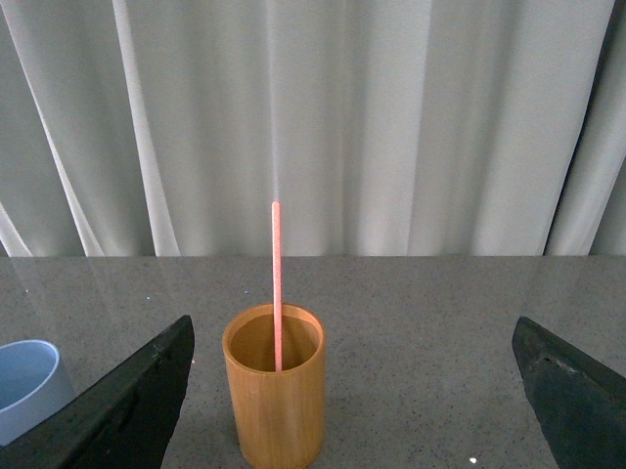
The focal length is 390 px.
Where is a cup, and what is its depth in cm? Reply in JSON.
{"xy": [277, 405], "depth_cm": 29.3}
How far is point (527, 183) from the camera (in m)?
0.595
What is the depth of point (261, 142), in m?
0.586
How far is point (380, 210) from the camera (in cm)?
62.0
